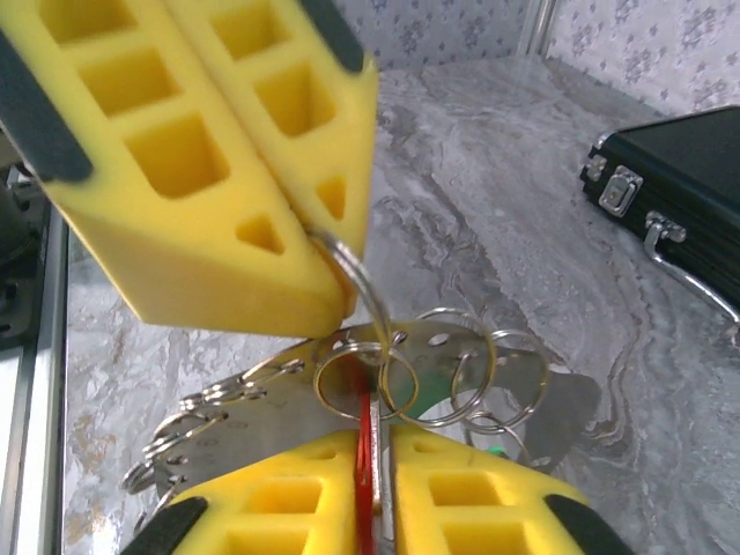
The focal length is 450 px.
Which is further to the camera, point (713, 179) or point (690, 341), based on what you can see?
point (713, 179)

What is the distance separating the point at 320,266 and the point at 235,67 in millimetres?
30

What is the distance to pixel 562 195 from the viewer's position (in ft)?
1.479

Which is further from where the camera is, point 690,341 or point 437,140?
point 437,140

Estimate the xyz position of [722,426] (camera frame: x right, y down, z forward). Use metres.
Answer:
(0.216, 0.091, 0.276)

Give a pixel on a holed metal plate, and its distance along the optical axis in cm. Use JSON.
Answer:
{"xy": [266, 405], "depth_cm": 10.0}

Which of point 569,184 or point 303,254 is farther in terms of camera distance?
point 569,184

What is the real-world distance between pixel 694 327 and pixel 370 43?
57.8cm

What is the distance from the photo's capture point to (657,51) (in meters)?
0.613

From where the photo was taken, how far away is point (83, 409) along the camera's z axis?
26.5 cm

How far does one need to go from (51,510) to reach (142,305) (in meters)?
0.235

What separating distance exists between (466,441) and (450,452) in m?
0.199

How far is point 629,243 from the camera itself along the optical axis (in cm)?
40.1

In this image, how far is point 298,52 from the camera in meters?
0.068

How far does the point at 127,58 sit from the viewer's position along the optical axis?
59 mm

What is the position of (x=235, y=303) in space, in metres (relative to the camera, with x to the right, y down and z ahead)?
(-0.019, 0.004, 0.064)

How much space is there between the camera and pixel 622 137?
1.313ft

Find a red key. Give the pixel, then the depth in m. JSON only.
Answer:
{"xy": [365, 463], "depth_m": 0.076}

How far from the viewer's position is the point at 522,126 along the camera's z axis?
1.832 feet
